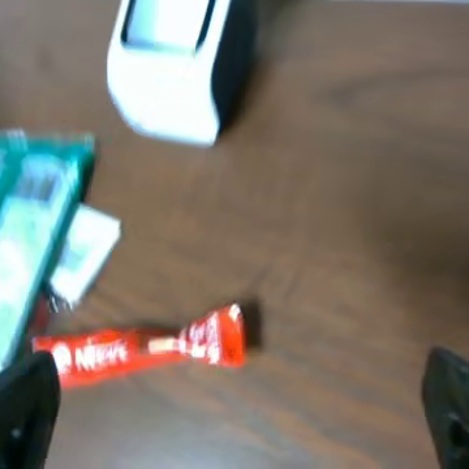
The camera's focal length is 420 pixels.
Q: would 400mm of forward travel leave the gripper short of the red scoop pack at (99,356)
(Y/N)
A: N.
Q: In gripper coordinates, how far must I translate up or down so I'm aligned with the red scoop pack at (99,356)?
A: Down 116mm.
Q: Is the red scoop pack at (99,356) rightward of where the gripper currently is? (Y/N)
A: N.
